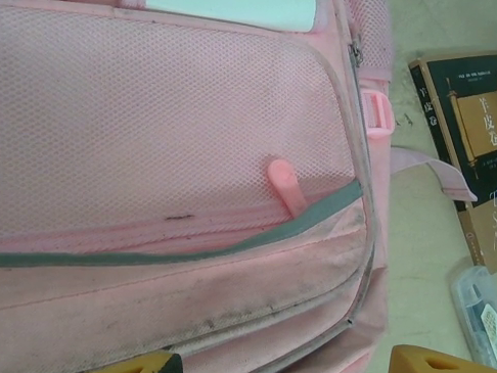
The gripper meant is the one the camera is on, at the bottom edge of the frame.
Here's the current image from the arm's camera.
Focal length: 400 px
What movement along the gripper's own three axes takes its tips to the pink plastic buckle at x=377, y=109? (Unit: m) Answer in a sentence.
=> The move is 0.07 metres to the right, 0.02 metres up and 0.21 metres forward.
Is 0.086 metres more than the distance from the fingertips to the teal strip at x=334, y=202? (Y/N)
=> N
